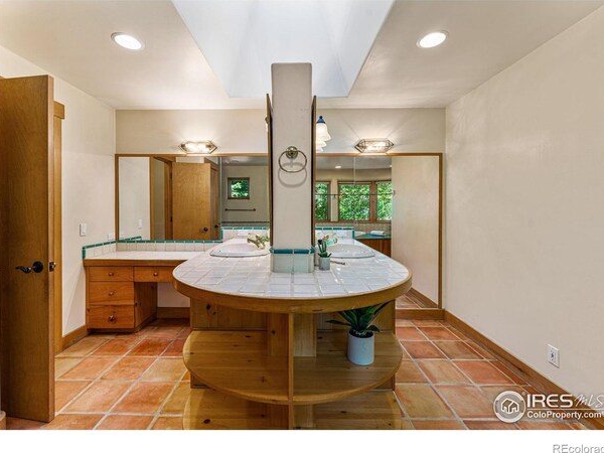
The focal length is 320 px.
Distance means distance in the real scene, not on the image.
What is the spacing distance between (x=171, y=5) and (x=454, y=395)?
290cm

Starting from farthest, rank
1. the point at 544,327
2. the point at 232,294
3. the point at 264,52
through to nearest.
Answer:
the point at 264,52, the point at 544,327, the point at 232,294

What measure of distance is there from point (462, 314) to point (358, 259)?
5.27ft

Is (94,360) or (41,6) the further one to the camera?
(94,360)

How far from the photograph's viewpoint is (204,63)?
239 centimetres

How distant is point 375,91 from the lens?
292 centimetres

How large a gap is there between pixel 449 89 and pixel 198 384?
3110 mm

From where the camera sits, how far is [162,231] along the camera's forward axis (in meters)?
3.54

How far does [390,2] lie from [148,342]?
10.4 ft

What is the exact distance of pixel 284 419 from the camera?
155 cm

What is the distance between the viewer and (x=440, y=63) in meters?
2.41

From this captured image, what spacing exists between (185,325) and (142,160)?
1870 mm

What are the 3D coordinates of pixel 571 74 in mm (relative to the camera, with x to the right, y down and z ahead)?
(1604, -903, 1928)

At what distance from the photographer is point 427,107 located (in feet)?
11.2

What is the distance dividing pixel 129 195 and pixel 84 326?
1.41 m

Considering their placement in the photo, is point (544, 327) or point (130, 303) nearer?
point (544, 327)

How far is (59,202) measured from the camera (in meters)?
2.62

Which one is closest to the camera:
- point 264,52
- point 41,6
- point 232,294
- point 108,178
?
point 232,294

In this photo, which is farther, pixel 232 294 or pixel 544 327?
pixel 544 327

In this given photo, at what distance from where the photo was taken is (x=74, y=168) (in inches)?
111

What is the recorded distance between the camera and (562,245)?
2000 millimetres

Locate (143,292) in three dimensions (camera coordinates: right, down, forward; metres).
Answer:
(-1.60, 0.66, 3.16)

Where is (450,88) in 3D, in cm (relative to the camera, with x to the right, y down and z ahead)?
(133, -124, 288)
